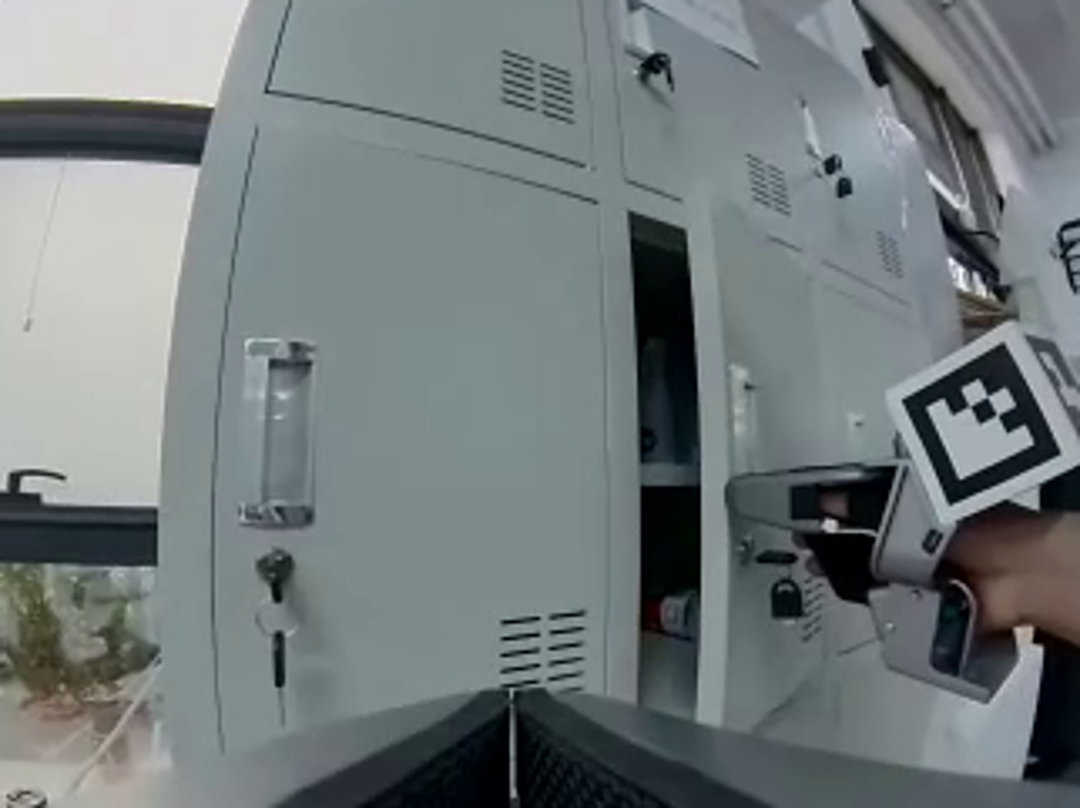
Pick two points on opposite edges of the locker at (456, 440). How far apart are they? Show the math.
Real size ≈ 25.4 cm
Opposite edges: (219, 440), (605, 440)
Apparent size = 605 - 219 = 386 px
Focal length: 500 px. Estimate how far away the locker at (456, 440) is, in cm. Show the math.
Distance = focal length * real size / apparent size = 500 * 25.4 / 386 = 32.9 cm
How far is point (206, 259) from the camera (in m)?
0.265
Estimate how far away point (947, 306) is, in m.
0.873
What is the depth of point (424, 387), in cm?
31.5
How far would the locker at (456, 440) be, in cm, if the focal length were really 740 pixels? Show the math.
Distance = focal length * real size / apparent size = 740 * 25.4 / 386 = 48.7 cm
